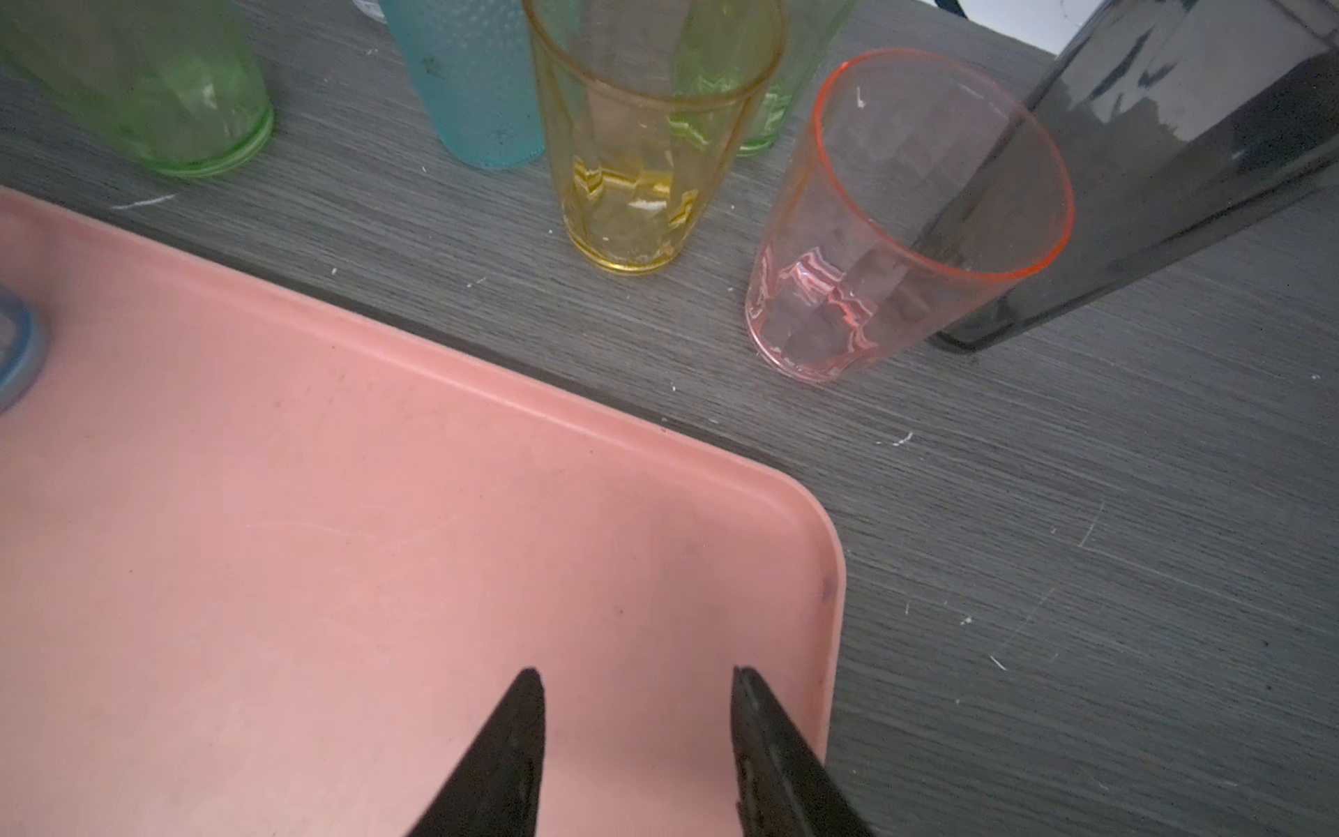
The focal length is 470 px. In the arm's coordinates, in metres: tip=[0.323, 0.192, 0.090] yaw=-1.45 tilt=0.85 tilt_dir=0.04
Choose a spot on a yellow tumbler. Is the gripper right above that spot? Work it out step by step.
Yellow tumbler: pixel (636, 144)
Where the gripper would land: (619, 660)
Error right in the image ≈ -0.001 m
Error up in the image ≈ 0.144 m
Image right, in the arm's axes = (cos(yaw), sin(yaw)) = (cos(-1.45), sin(-1.45)) = (0.121, -0.993)
Image up, in the arm's axes = (-sin(yaw), cos(yaw)) = (0.993, 0.121)
Move = error right × image right + error up × image up = -0.001 × (0.121, -0.993) + 0.144 × (0.993, 0.121) = (0.143, 0.018) m
Target = tip + move = (0.323, 0.192) + (0.143, 0.018) = (0.466, 0.210) m
Length of the move = √(0.143² + 0.018²) = 0.144 m
Lined up (within 0.02 m)? 0.144 ≥ 0.02, so no
